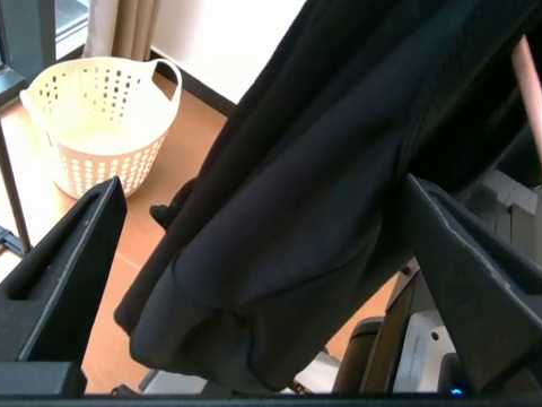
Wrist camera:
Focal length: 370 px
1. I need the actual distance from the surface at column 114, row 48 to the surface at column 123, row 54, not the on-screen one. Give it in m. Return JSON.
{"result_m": 0.04}
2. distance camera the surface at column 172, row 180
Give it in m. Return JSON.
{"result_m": 1.35}
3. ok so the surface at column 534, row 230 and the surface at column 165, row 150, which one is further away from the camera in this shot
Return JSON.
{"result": "surface at column 165, row 150"}
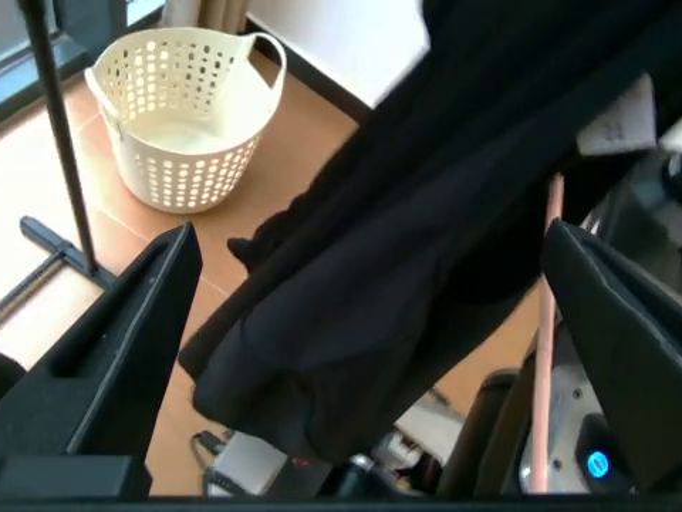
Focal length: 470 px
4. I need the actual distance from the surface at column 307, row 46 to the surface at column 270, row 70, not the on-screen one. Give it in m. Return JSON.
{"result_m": 0.15}
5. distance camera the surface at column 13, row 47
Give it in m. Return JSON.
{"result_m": 1.22}
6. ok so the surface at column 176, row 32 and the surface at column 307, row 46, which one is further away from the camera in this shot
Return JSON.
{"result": "surface at column 307, row 46"}
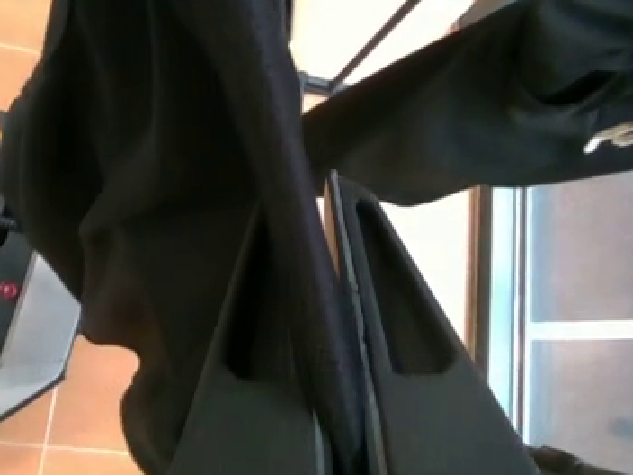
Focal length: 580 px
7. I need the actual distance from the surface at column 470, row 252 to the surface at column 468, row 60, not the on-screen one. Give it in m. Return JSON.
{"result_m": 1.06}
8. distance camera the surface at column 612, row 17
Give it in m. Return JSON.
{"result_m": 0.39}
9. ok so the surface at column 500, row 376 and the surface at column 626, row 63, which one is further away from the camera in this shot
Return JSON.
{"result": "surface at column 500, row 376"}
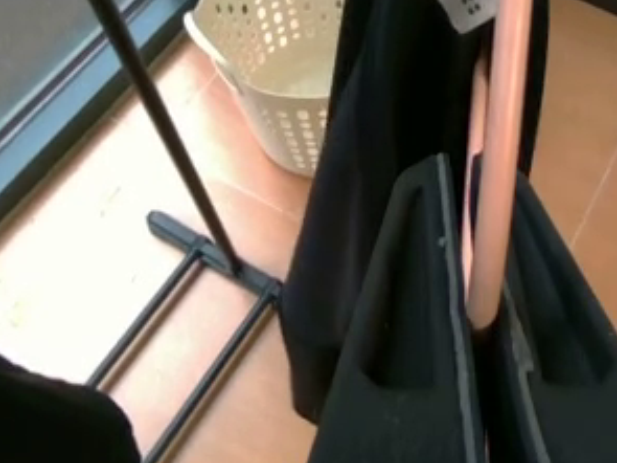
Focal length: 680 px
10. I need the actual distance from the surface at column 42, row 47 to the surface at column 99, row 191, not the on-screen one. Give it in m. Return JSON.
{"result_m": 0.31}
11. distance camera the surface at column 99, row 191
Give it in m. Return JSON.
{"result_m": 1.40}
